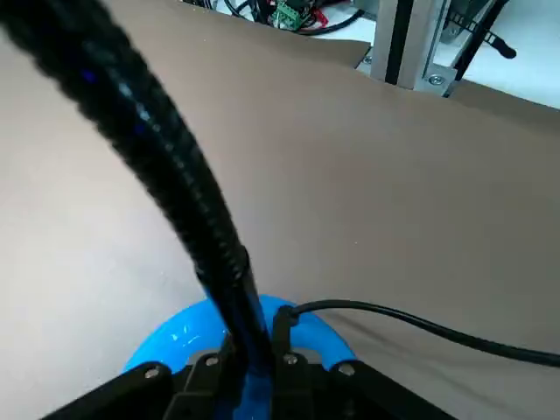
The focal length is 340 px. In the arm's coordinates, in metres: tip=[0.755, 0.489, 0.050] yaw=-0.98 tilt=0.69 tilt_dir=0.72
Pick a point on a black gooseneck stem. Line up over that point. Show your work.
Black gooseneck stem: pixel (188, 184)
Spot straight below the gripper: (262, 330)
Gap right in the picture ≈ 0.007 m (as if seen from straight overhead; perspective puts the point's pixel left of the landing spot)
Gap up in the picture ≈ -0.006 m (as if seen from straight overhead; perspective puts the point's pixel above the landing spot)
Picture right, in the arm's axes = (cos(yaw), sin(yaw)) = (cos(-0.98), sin(-0.98)) = (0.557, -0.830)
Picture up, in the arm's axes = (-sin(yaw), cos(yaw)) = (0.830, 0.557)
Move = gap right · picture right + gap up · picture up = 0.007 · (0.557, -0.830) + (-0.006) · (0.830, 0.557) = (-0.001, -0.009) m
Target = tip + move = (0.755, 0.489) + (-0.001, -0.009) = (0.754, 0.480) m
Distance to move = √((-0.001)² + (-0.009)²) = 0.009 m
Lined up to begin with (within 0.02 m)? 0.009 < 0.02, so yes
